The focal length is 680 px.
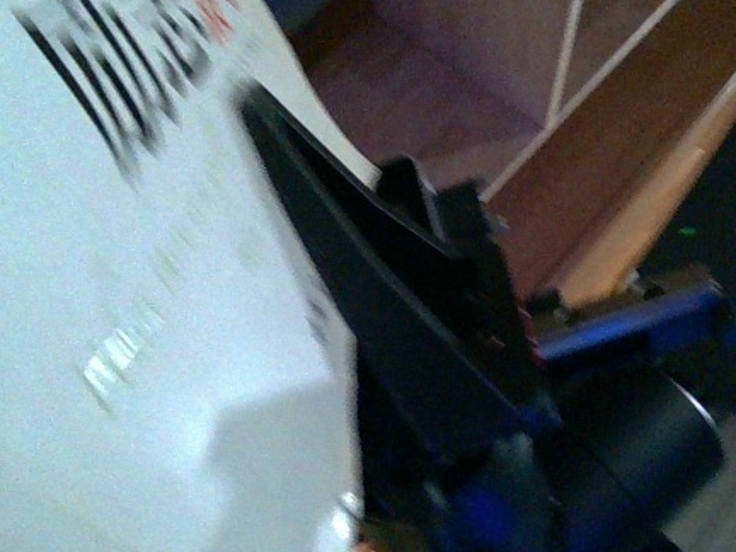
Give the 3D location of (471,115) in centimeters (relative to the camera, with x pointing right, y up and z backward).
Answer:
(12.9, 20.0, -84.6)

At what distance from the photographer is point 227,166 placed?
0.12 meters

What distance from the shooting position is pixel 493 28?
2.396 feet

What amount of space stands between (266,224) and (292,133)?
0.02m

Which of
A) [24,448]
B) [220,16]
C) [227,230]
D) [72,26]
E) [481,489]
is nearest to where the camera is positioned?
[24,448]

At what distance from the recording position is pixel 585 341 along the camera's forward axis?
0.619 ft

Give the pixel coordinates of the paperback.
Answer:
(97, 227)

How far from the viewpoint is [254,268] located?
0.394ft

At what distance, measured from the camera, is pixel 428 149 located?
83.5 cm

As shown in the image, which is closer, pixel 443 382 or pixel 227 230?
pixel 227 230

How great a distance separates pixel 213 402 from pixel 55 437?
0.093ft

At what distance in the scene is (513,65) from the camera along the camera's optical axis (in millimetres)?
755

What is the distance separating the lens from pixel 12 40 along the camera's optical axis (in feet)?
0.27

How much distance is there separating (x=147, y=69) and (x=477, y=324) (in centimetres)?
9.1

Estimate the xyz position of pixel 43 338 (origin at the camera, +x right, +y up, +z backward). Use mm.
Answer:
(-33, -6, -72)

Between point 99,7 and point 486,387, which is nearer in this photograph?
point 99,7

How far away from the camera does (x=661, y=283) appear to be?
19.3 centimetres

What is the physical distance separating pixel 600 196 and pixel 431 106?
0.910 feet
